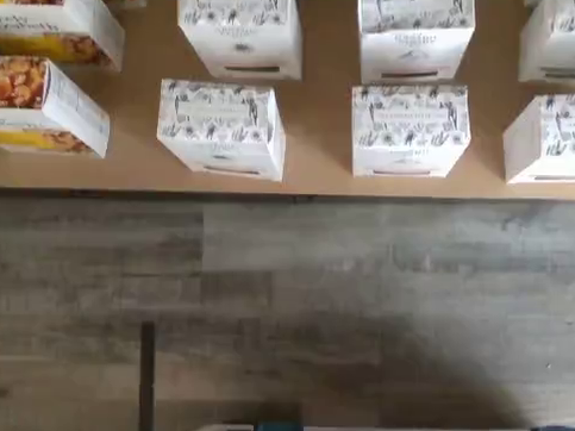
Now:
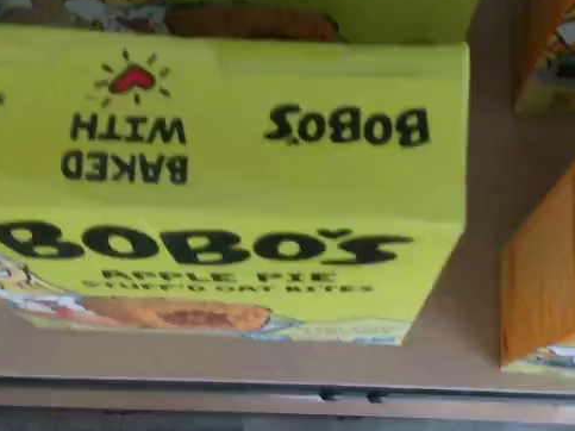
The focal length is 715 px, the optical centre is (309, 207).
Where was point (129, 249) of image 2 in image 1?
out of view
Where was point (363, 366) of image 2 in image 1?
out of view
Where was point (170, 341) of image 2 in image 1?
out of view
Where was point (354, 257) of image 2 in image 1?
out of view
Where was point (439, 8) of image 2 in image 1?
out of view
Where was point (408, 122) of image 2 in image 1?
out of view
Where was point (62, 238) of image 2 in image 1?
out of view
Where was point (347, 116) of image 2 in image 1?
out of view
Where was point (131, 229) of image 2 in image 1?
out of view
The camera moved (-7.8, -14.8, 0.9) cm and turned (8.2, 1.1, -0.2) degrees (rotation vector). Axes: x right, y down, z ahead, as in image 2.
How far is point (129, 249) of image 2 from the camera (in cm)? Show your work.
Match in image 1: out of view, so can't triangulate
Depth by eye ≈ 18.1 cm
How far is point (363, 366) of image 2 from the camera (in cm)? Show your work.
Match in image 1: out of view, so can't triangulate
Depth by eye ≈ 29.7 cm
